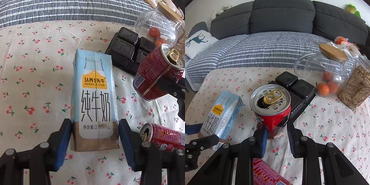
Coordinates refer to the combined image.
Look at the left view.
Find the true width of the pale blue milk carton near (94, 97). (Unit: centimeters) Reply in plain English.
Just about 4.5 centimetres.

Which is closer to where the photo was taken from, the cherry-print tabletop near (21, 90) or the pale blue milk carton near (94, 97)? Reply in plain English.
The pale blue milk carton, I think.

